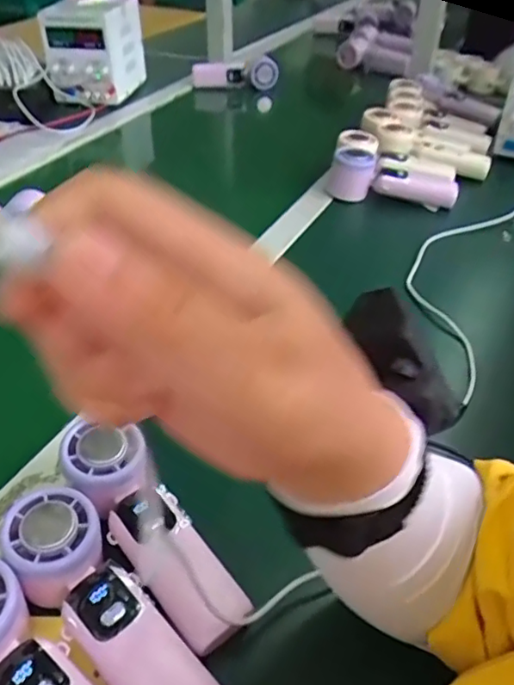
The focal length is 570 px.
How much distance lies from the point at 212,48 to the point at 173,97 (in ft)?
0.634

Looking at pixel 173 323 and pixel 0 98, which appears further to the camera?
pixel 0 98

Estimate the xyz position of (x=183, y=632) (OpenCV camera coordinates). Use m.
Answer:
(-0.042, 0.165, 0.321)

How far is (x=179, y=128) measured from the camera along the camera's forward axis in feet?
4.338

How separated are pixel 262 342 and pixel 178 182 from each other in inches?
55.11

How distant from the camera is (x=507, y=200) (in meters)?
0.848

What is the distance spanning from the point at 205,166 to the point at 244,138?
0.464ft

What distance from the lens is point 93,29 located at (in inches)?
41.66

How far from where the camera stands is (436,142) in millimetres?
881

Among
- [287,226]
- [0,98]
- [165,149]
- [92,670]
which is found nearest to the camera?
[92,670]

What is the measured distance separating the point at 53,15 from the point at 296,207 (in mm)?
595

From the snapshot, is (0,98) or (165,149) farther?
(165,149)

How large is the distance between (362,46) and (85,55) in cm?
77.0

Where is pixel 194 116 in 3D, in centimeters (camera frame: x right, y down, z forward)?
(-14.2, -50.7, 130.6)

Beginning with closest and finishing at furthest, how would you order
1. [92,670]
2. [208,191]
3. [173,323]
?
[173,323] < [92,670] < [208,191]

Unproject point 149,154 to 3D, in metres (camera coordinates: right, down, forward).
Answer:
(-0.246, -0.428, 1.319)

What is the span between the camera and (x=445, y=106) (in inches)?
41.46

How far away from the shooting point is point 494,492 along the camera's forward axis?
28.4 centimetres

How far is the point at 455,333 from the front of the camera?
56.0 cm

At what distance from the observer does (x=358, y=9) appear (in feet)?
5.841

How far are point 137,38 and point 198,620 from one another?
3.873 ft

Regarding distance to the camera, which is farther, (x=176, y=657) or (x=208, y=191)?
(x=208, y=191)

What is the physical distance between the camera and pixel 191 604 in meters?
0.325
